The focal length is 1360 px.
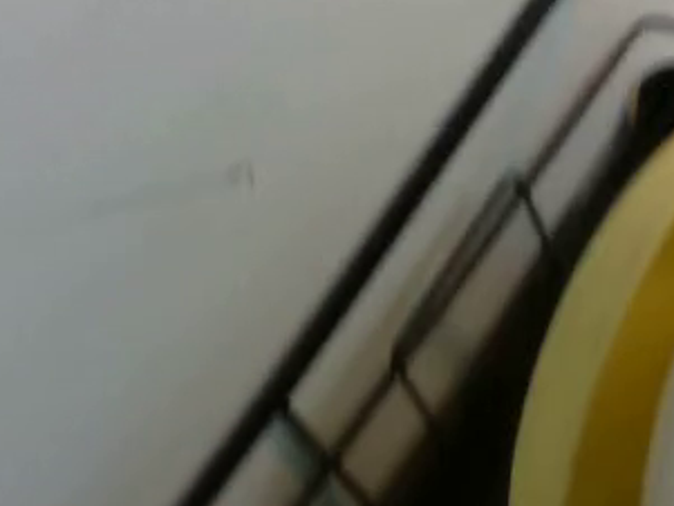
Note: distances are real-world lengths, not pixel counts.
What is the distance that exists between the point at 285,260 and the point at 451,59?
87 millimetres

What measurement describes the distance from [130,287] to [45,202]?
0.040 metres

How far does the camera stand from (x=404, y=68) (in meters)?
0.401

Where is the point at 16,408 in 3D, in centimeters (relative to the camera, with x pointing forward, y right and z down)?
(31.1, -7.4, 3.6)

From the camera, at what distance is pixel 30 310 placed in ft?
0.998

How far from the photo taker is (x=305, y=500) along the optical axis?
432 millimetres

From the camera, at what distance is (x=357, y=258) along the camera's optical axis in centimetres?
41.1

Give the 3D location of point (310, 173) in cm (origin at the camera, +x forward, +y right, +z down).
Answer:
(37.9, -0.7, -2.2)

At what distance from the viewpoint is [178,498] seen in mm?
378

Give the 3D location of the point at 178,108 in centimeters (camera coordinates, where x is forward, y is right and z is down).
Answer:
(32.6, -3.8, -3.4)

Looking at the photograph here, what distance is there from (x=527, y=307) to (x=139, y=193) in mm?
212

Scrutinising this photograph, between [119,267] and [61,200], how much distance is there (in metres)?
0.029

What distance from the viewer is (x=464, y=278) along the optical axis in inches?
18.39

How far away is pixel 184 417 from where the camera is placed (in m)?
0.366

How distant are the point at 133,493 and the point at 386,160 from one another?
0.411 ft

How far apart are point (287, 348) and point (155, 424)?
5.6 centimetres

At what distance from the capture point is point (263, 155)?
0.359m

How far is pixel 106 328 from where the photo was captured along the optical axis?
328 millimetres
